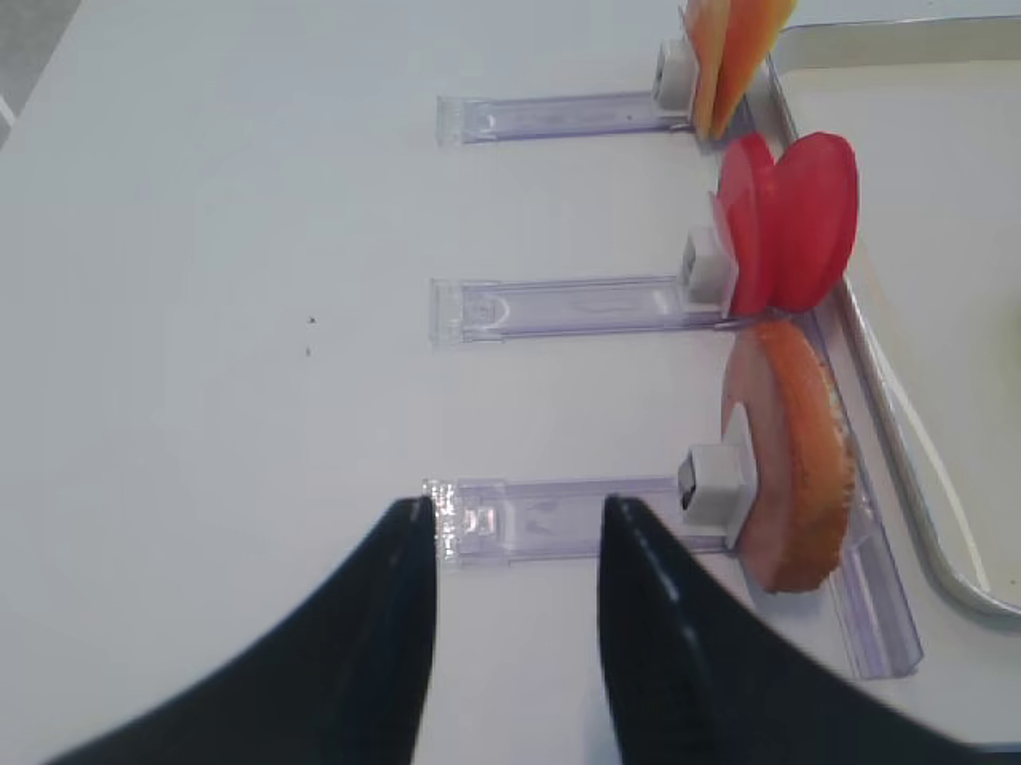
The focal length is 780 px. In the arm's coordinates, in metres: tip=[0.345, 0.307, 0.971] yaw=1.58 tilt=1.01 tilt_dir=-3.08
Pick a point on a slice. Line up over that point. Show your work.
Slice: pixel (795, 526)
Going straight down, the gripper lands at: (559, 748)
Error right in the image ≈ 0.077 m
Error up in the image ≈ 0.048 m
Image right, in the arm's axes = (cos(yaw), sin(yaw)) = (cos(1.58), sin(1.58)) = (-0.009, 1.000)
Image up, in the arm's axes = (-sin(yaw), cos(yaw)) = (-1.000, -0.009)
Move = error right × image right + error up × image up = 0.077 × (-0.009, 1.000) + 0.048 × (-1.000, -0.009) = (-0.049, 0.077) m
Goal = tip + move = (0.345, 0.307) + (-0.049, 0.077) = (0.296, 0.384) m
Length of the move = √((-0.049)² + 0.077²) = 0.091 m
Lined up before the move (within 0.02 m)? 0.091 ≥ 0.02, so no
